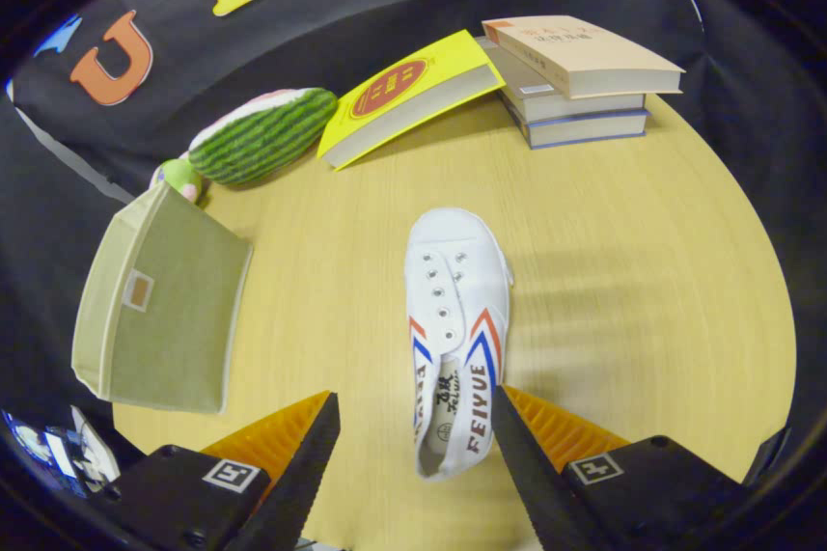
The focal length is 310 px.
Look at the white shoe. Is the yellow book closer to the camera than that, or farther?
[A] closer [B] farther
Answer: [B] farther
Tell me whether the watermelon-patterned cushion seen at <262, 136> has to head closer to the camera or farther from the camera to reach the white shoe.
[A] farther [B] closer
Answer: [B] closer
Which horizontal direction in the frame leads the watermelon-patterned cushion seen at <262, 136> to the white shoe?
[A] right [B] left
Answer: [A] right
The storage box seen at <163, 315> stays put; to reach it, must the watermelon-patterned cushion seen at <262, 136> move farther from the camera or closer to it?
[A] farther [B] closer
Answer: [B] closer
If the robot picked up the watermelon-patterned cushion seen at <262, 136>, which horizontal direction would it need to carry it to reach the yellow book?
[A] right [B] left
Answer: [A] right
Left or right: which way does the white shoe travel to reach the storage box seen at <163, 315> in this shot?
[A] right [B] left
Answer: [B] left
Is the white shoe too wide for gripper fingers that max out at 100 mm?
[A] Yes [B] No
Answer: [B] No
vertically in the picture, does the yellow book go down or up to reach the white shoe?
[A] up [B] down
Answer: [B] down
